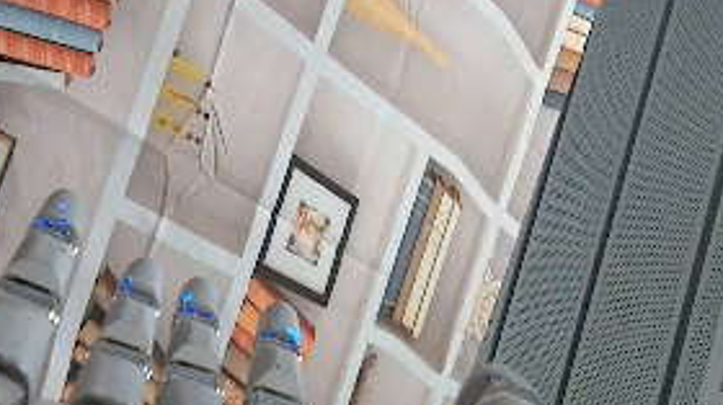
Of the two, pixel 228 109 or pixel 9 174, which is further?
pixel 228 109

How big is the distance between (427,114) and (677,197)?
39.58 inches

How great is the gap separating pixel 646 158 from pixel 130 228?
1.402 metres

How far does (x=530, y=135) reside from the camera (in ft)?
2.627

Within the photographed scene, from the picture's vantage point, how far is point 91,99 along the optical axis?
1.441 ft

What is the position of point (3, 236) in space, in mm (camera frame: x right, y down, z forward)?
(-271, 20, 391)

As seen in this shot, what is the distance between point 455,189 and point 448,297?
11.7cm

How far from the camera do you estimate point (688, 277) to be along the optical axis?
137.8 cm

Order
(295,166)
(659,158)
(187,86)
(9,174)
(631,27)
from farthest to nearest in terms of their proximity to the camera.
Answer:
(631,27) > (659,158) > (295,166) > (187,86) > (9,174)

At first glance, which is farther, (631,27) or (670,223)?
(631,27)

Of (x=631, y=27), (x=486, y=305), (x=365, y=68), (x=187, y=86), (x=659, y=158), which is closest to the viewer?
(x=187, y=86)

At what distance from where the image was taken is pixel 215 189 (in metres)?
0.512

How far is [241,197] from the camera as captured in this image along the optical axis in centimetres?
52.9

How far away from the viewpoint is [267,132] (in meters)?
0.548

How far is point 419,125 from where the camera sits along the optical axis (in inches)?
26.59

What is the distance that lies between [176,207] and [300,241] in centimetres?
13.7

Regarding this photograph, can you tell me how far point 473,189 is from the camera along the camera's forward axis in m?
0.735

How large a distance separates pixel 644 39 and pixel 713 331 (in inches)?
30.17

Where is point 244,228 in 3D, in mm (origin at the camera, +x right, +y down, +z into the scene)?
(-111, 22, 531)

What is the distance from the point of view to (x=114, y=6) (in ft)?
1.492

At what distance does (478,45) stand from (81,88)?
458 mm

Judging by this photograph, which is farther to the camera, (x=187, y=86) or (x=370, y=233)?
(x=370, y=233)

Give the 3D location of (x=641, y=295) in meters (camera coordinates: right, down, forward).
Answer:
(0.586, 0.202, 1.417)
